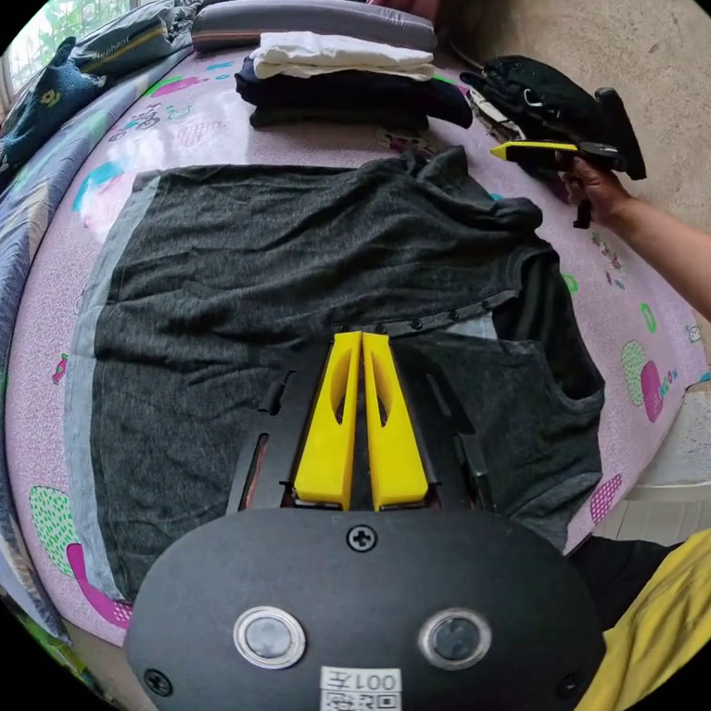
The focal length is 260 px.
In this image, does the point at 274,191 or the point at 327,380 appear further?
the point at 274,191

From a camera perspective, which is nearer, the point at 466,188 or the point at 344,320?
the point at 344,320

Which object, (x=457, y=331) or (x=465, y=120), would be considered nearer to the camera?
(x=457, y=331)

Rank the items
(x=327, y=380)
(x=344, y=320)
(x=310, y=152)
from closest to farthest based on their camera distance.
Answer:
(x=327, y=380)
(x=344, y=320)
(x=310, y=152)

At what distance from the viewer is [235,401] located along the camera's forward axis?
201 mm

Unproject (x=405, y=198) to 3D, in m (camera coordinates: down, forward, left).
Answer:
(-0.191, 0.279, -0.059)

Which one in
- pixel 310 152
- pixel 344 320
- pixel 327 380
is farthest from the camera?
pixel 310 152

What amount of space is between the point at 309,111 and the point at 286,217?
0.739 feet

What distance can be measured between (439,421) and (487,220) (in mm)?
318

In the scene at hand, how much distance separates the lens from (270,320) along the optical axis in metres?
0.216

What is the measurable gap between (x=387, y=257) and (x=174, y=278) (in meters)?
0.219

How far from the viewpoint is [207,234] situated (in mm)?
237

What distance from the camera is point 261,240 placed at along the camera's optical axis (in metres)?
0.244

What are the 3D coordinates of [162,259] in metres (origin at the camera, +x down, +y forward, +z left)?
(-0.097, 0.219, 0.205)

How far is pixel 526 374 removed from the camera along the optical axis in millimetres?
238

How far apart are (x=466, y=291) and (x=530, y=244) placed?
16.0 centimetres

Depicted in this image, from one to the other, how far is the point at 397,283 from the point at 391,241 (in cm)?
5.1

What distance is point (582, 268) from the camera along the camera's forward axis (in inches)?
13.45

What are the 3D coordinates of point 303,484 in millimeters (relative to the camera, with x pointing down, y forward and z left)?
(35, 65, 14)

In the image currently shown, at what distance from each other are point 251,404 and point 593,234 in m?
0.729

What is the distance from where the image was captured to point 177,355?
0.199m

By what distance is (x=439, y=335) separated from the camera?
0.240 meters

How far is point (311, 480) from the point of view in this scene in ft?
0.217
